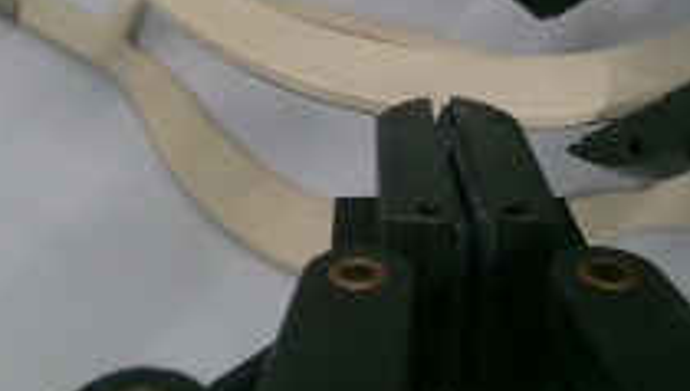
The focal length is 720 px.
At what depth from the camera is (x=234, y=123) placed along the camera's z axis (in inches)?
7.21

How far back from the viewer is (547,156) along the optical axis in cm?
18.2

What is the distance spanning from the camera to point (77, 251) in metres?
0.174

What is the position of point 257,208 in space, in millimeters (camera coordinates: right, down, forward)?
(-21, 3, 175)

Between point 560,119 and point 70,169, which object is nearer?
point 560,119

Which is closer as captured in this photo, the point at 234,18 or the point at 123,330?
the point at 234,18

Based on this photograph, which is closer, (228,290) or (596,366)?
(596,366)

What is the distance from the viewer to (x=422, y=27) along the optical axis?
0.192 m

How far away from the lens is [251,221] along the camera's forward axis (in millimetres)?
174

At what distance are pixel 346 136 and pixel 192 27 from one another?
7.3cm

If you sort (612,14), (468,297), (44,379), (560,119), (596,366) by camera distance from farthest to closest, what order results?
(612,14) → (44,379) → (560,119) → (468,297) → (596,366)

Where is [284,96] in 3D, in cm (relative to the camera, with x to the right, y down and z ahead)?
(-1.6, -2.6, 18.5)

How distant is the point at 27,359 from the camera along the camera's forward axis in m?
0.167

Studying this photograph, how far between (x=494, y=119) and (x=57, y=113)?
12.9cm

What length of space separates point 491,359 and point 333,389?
27mm

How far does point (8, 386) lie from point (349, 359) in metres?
0.132

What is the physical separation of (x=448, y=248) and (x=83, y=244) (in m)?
0.121

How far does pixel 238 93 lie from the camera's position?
0.185 meters

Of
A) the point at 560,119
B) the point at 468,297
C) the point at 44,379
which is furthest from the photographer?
the point at 44,379

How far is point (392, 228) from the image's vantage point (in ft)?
0.252

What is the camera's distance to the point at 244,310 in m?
0.171

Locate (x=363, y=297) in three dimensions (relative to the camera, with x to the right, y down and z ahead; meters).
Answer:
(0.002, 0.009, 0.068)
